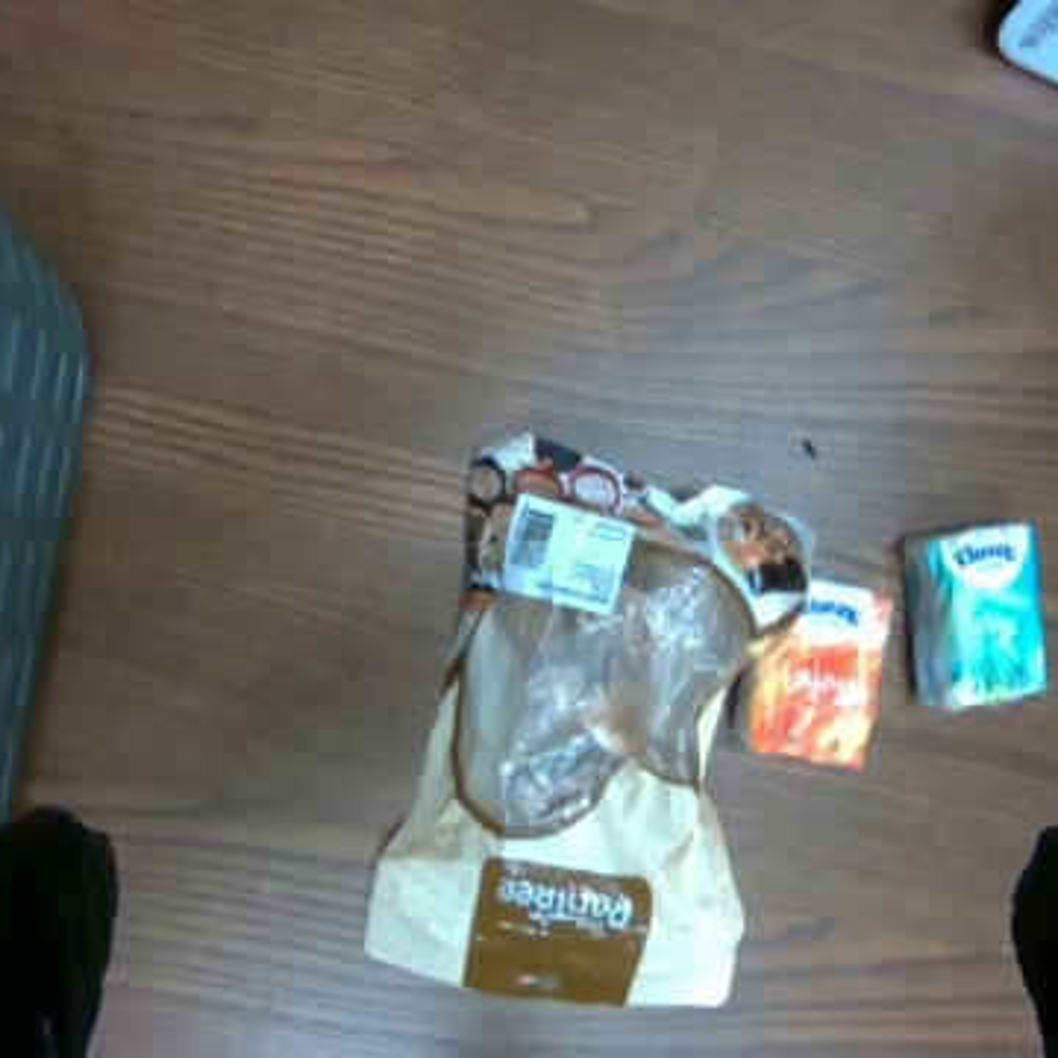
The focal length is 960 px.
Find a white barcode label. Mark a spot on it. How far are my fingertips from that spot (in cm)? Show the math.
Where the fingertips would meet: at (548, 870), depth ≈ 9.5 cm
White barcode label: at (568, 545), depth ≈ 37.8 cm
Forward = object depth − fingertip depth = 37.8 − 9.5 = 28.3 cm
Right of the fingertips ≈ 0.5 cm
Down from the fingertips ≈ -2.9 cm
Straight-line distance = √(forward² + right² + down²) = √(28.3² + 0.5² + (-2.9)²) = 28.5 cm
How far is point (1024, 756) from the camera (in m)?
0.426
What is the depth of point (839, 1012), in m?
0.418
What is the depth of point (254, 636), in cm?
39.5
